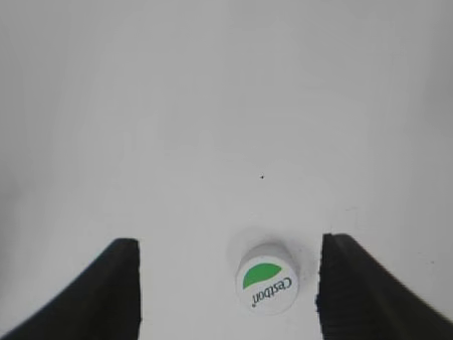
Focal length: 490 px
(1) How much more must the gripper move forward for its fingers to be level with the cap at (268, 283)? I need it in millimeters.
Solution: 93
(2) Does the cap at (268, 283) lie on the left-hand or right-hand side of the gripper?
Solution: right
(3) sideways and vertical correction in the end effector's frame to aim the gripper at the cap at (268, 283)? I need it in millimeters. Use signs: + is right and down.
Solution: 20, 75
